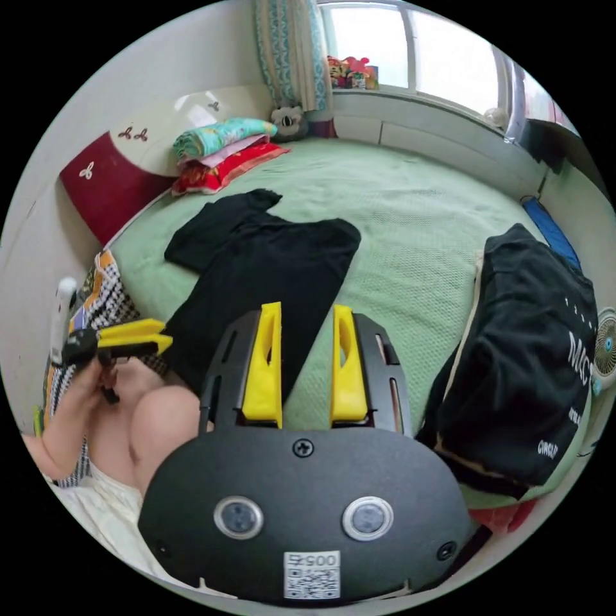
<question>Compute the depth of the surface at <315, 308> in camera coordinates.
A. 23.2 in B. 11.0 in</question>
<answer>B</answer>
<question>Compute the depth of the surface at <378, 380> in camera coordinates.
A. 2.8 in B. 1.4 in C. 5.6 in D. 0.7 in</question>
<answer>A</answer>
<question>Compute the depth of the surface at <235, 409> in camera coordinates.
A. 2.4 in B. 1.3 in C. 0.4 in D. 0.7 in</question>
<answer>A</answer>
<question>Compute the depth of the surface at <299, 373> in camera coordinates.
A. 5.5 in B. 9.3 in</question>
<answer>B</answer>
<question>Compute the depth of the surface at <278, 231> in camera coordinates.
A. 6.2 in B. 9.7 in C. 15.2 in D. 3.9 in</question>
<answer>C</answer>
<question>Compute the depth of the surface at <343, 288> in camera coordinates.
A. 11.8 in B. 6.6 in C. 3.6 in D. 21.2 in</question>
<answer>A</answer>
